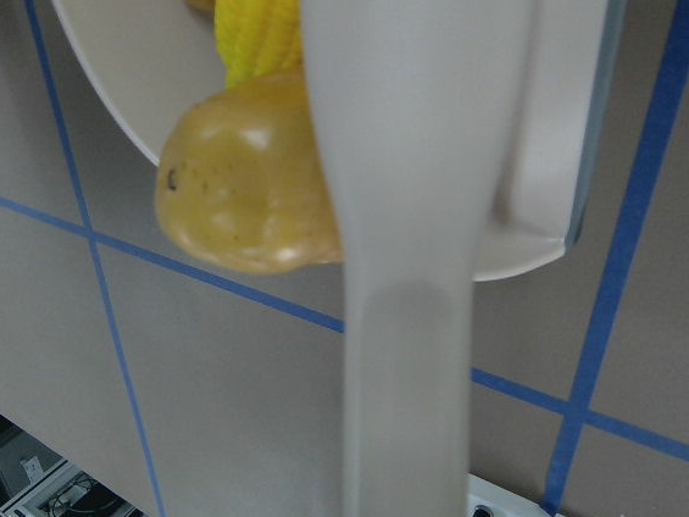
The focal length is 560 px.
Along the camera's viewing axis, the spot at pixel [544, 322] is 28.4 centimetres out.
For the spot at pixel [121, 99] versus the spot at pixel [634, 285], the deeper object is the spot at pixel [634, 285].
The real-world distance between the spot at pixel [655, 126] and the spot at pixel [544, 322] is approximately 10.7 centimetres.
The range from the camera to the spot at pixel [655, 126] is 21.9 centimetres.
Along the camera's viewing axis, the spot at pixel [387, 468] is 10.5 centimetres out.
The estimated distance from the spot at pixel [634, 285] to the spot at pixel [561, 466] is 12.5 centimetres.
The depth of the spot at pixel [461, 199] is 10.0 centimetres.
